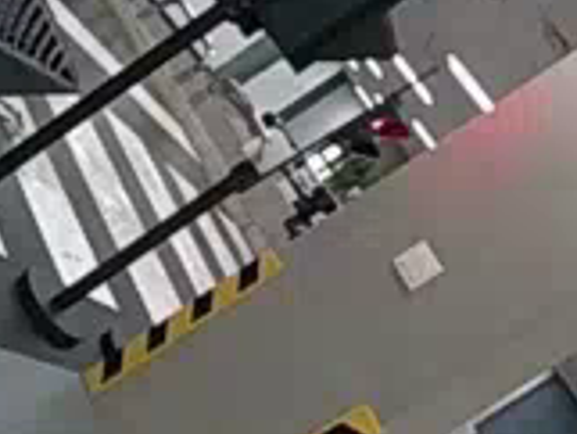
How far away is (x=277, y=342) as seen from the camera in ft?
8.24

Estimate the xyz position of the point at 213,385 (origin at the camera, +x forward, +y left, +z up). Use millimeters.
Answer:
(2537, 240, -553)

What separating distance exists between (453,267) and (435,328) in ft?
0.67

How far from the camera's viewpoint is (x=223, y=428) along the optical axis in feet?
8.08

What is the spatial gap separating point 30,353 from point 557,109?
1.87 metres

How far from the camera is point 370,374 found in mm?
2365

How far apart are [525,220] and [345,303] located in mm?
620

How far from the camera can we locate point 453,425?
284.9cm

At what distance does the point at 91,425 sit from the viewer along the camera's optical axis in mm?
2547

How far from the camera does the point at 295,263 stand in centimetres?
260.6

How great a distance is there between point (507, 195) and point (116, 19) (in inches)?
266.31

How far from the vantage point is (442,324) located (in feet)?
7.70

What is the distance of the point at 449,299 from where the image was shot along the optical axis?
7.768ft

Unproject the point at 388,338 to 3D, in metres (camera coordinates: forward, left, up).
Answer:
(2.388, -0.316, -0.381)

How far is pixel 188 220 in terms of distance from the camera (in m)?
2.80

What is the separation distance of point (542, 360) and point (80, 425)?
1.60 metres

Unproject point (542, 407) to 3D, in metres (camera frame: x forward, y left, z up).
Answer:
(11.147, -3.795, -2.828)

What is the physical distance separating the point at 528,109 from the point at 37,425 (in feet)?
5.93
